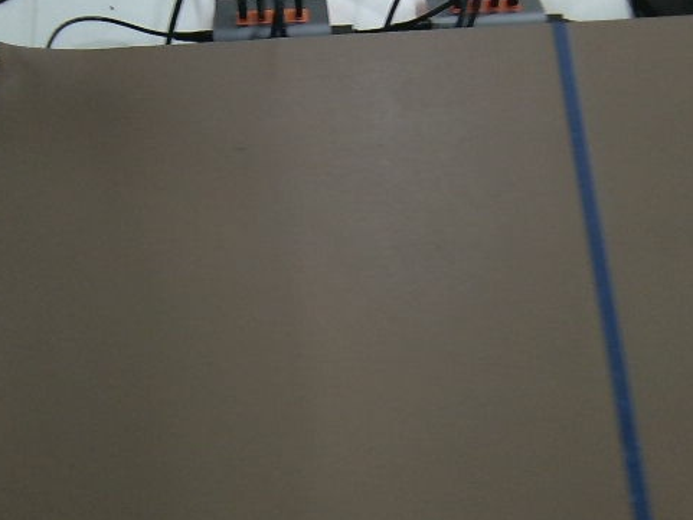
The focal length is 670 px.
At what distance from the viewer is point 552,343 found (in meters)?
0.40

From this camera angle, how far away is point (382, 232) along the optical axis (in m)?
0.41

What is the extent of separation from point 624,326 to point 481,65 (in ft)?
0.62

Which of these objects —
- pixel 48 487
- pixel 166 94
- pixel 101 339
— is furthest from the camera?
pixel 166 94

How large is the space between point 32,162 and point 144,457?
195mm

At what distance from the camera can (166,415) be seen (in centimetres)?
36.8

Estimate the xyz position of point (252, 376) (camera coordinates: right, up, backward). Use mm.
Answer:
(-54, -67, -379)

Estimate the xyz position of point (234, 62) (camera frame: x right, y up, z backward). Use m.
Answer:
(-0.074, 0.129, -0.438)

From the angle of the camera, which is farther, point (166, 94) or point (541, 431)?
point (166, 94)

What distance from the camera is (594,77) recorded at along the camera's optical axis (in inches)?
17.96

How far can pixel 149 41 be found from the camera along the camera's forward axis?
54.5 cm

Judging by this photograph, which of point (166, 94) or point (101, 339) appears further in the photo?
point (166, 94)

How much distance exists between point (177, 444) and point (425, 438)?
139 millimetres

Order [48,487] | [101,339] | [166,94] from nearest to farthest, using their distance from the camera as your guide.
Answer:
[48,487]
[101,339]
[166,94]

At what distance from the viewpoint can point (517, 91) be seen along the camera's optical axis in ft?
1.47

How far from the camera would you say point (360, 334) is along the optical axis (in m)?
0.39

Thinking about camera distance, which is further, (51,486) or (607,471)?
(607,471)

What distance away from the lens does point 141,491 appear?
1.163ft

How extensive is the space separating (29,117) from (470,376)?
31.6cm

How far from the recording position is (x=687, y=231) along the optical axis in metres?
0.43

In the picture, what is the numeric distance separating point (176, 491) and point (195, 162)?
0.20 metres

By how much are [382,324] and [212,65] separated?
20.3 cm

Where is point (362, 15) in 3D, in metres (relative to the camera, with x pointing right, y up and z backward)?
(0.013, 0.204, -0.564)
